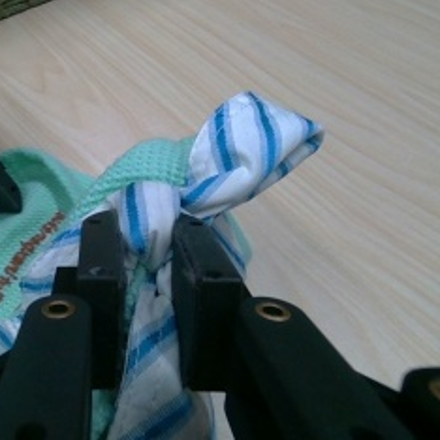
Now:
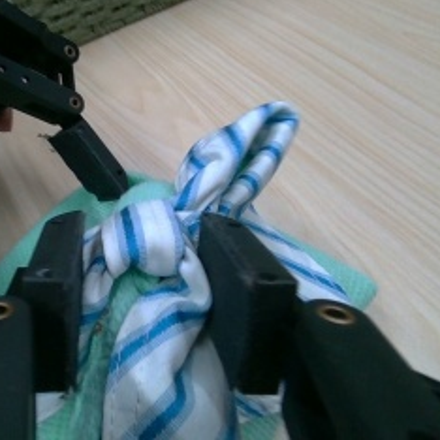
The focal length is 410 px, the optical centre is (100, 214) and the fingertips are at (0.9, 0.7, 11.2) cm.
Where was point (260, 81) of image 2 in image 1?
[155, 64]
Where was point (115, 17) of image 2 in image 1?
out of view
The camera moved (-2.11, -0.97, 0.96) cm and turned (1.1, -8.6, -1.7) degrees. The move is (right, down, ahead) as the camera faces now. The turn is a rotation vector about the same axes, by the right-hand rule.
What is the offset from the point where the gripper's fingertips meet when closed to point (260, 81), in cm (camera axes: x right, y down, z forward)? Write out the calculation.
Same point in image 1: (155, 64)
Lens distortion: small
Corrected for the turn = (155, 64) rotated by (-1.1, 8.6, 1.7) degrees = (223, 71)
Parallax in x = 223 - 260 = -37 px
Pixels from centre = 223 - 100 = 123 px
Depth = (focal length * move right - pixels from centre * move ahead) / parallax = (410 * (-2.11) - 123 * 0.96) / (-37) = (-865.1 - 118.08) / (-37) = -983.18 / (-37) = 26.6 cm
Right of the camera = (x - centre x) * depth / focal length = (260 - 100) * 26.6 / 410 = 10.4 cm
Down from the camera = (y - centre y) * depth / focal length = (81 - 214) * 26.6 / 410 = -8.6 cm
Offset = (right, down, depth) - fingertips = (10.4, -8.6, 26.6) - (0.9, 0.7, 11.2) = (9.5, -9.3, 15.4) cm
If I closed now, would that point be between the fingertips? no
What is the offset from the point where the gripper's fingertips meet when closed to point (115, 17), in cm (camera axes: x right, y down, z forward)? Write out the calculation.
Same point in image 1: out of view, so can't triangulate
Depth by eye: about 30.8 cm
Right of the camera = (x - centre x) * depth / focal length = (115 - 100) * 30.8 / 410 = 1.1 cm
Down from the camera = (y - centre y) * depth / focal length = (17 - 214) * 30.8 / 410 = -14.8 cm
Offset = (right, down, depth) - fingertips = (1.1, -14.8, 30.8) - (0.9, 0.7, 11.2) = (0.2, -15.5, 19.6) cm
If I closed now, would that point be between the fingertips? no
